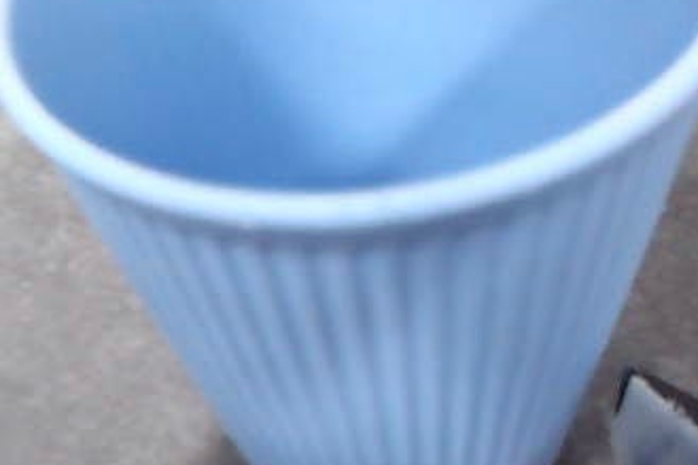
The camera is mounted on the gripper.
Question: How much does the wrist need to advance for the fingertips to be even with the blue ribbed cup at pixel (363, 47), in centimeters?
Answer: Something like 4 centimeters.

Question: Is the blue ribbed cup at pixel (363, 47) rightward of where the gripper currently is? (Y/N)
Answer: Y

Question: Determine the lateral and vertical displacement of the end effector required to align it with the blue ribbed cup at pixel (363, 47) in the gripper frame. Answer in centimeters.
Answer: Go 1 centimeter to the right and 4 centimeters up.

